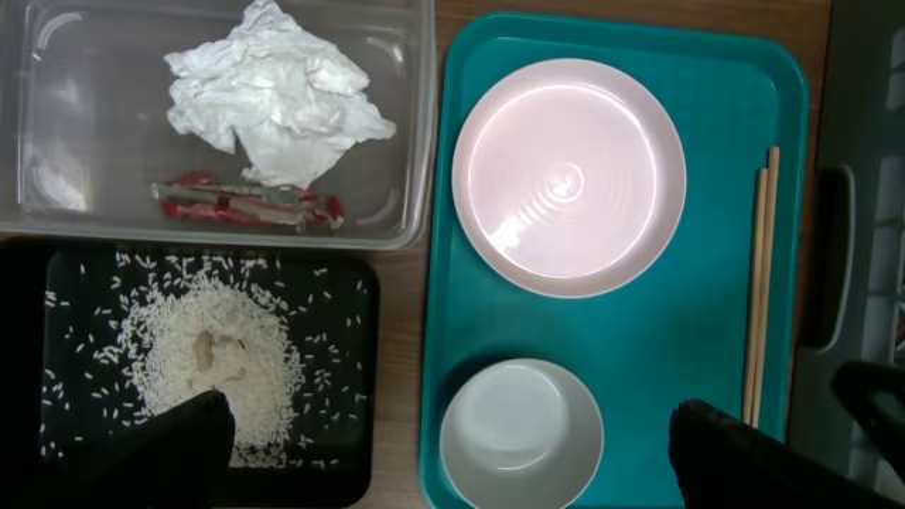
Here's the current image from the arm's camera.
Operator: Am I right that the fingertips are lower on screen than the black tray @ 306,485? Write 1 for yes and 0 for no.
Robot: 0
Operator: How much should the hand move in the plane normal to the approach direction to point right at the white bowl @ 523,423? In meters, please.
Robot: 0.058 meters right; 0.217 meters down
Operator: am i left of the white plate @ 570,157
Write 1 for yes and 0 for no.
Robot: 1
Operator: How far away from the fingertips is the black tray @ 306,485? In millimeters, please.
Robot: 330 millimeters
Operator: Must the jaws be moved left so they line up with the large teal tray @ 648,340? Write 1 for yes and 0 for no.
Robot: 0
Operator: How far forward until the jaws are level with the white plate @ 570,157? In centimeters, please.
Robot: 30.3 centimeters
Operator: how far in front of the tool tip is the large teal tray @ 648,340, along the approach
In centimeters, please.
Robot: 24.7 centimeters
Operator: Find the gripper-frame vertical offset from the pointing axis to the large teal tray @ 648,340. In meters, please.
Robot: 0.162 meters down
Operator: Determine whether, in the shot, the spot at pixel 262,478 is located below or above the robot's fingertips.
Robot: below
